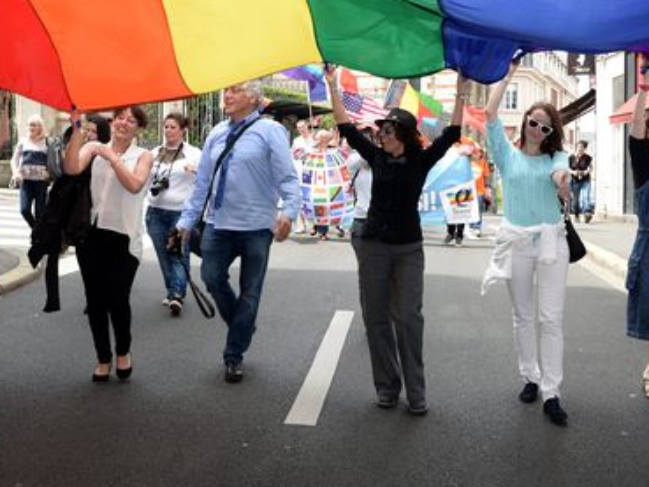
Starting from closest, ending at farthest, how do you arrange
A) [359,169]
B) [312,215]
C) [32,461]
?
[32,461] → [359,169] → [312,215]

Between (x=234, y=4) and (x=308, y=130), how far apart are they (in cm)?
1236

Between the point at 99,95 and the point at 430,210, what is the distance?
32.5 feet

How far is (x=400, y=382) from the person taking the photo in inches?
212

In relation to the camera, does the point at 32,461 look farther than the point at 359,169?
No

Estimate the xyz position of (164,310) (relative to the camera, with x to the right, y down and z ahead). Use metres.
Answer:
(-1.60, 0.67, 8.61)

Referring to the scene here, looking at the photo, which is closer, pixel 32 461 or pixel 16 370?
pixel 32 461

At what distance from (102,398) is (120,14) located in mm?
2409

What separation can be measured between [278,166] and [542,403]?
93.4 inches

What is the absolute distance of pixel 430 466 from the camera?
4365 millimetres

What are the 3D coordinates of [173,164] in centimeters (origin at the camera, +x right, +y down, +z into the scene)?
(-147, -77, 827)

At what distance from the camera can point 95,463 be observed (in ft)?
14.3

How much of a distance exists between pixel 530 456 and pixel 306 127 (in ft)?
44.6

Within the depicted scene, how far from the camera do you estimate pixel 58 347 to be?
6.97m

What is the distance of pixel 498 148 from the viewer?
5318 millimetres

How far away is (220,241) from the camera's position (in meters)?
5.92

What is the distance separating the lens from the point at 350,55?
5061 millimetres

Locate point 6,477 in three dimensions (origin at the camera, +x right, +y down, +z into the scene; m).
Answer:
(-1.52, 1.11, 4.15)

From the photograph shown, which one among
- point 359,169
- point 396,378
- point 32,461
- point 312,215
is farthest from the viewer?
point 312,215

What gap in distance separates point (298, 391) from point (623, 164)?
22.1m

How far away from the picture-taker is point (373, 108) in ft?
43.2

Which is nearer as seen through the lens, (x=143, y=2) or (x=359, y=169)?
(x=143, y=2)

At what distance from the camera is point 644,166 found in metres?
5.14
